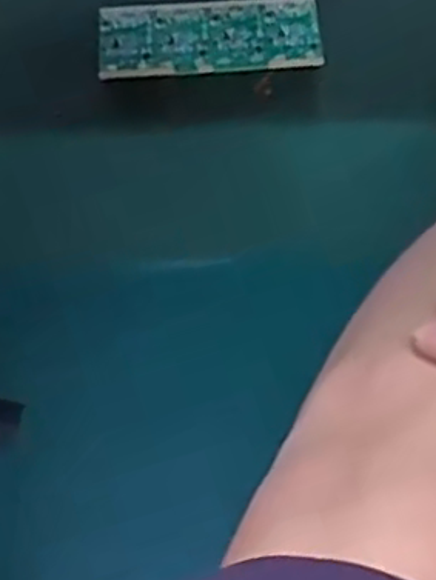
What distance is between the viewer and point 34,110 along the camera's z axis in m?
0.66

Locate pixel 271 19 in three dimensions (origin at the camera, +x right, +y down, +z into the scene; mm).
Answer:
(36, -173, 568)

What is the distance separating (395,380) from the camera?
25.5cm

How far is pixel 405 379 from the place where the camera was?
0.832ft

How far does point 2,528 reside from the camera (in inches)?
16.83

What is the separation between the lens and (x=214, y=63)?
55.1 cm

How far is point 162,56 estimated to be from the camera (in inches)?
21.96

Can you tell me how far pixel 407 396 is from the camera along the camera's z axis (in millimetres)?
248

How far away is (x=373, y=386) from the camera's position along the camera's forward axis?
25.7 cm

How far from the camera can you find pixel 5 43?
66.0 cm
